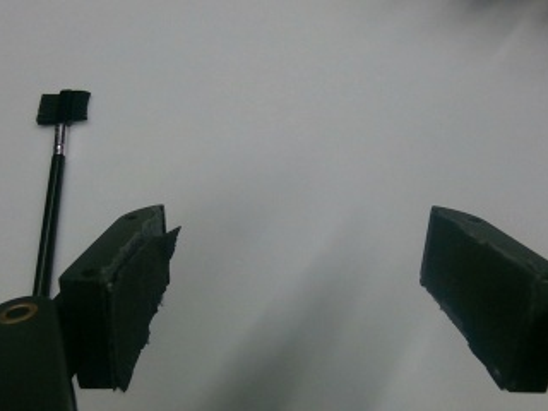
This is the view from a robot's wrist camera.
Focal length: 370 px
Pixel x=252, y=144 vs the thin black brush @ x=52, y=192: how much deeper into the scene is the first? Reply in plain English. 3.1 centimeters more distance.
Depth to pixel x=398, y=206, please. Reply in plain English. Depth: 18.2 centimeters.
Tell me if pixel x=346, y=244 is beyond 40 centimeters from the camera. nope
How far is pixel x=256, y=166 from where the picture was taken? Reply in plain English. Estimated at 18.8 centimeters.
Check whether pixel x=273, y=127 lies at a greater depth than pixel x=158, y=321. yep
Estimate the distance from the camera to pixel x=259, y=77. Reply in plain English. The depth is 22.8 centimeters.
